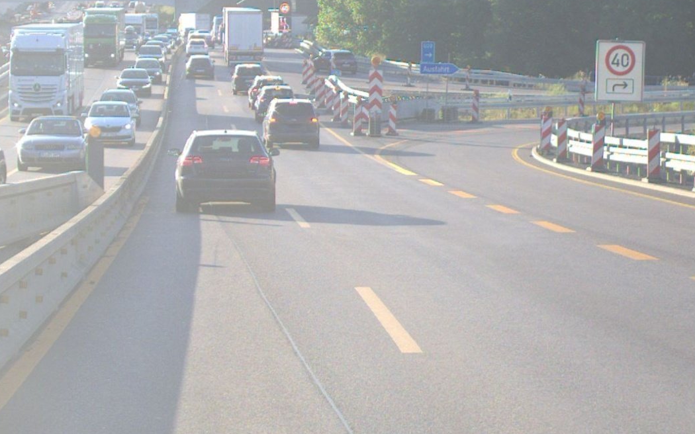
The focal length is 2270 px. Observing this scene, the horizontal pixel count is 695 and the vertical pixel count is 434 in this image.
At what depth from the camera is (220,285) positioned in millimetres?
22914

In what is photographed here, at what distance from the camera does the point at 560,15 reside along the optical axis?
59.8m

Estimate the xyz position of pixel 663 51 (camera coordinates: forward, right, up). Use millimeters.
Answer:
(59646, 8292, 4307)

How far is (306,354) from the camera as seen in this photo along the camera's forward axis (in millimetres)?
16047

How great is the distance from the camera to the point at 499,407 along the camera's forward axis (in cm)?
1325

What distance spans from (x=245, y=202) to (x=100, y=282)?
1537 cm

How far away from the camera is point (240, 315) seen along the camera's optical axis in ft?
63.5

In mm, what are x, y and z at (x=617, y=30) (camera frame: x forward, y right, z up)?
(59677, 7099, 4883)

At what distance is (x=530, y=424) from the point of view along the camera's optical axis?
12223 mm

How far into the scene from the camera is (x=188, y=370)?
15.0m

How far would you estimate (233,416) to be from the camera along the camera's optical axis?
41.2 feet

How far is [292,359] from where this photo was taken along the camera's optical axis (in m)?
15.7

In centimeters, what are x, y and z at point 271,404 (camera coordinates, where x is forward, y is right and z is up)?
(1310, -44, -107)

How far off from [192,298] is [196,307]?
102 cm
